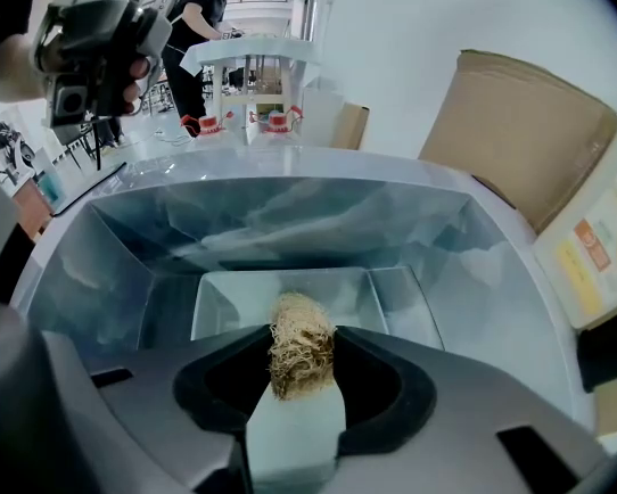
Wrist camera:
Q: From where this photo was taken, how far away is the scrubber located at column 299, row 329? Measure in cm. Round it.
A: It's 9 cm away.
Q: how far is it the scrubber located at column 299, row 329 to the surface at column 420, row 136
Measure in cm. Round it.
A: Approximately 49 cm.
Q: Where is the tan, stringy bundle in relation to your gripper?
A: The stringy bundle is between the two jaws of your gripper.
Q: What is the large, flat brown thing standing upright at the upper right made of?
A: Cardboard
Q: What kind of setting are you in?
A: A bright indoor room
